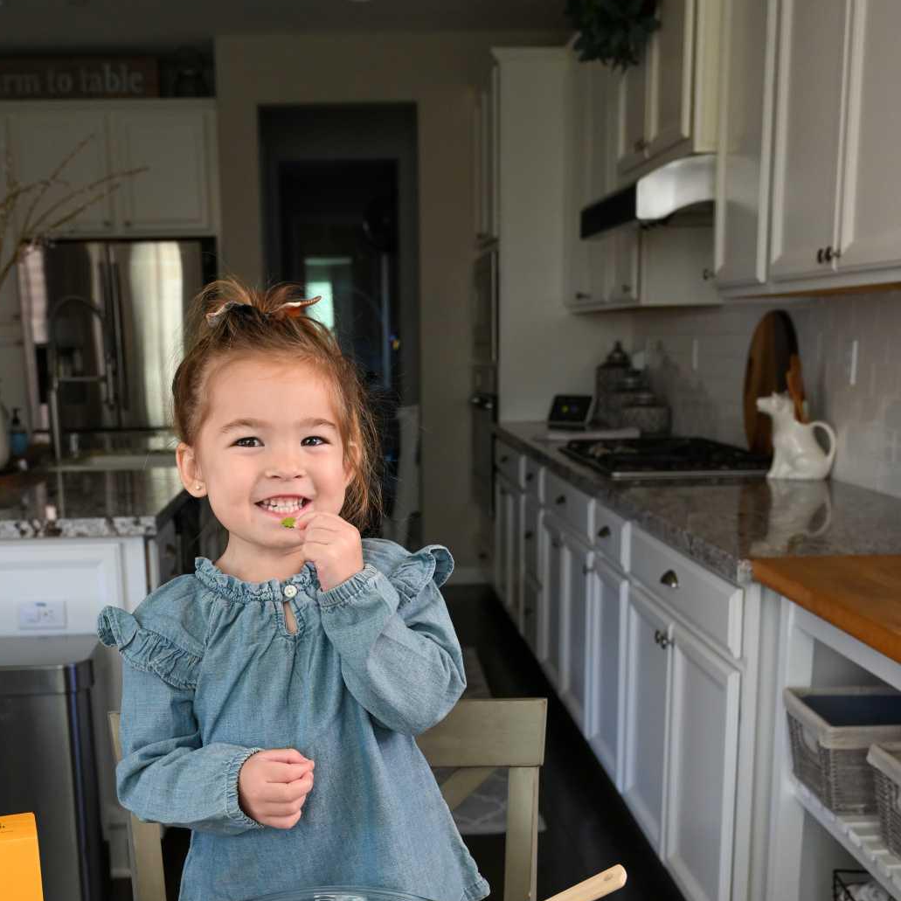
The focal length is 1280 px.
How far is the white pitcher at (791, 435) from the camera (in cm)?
312.7
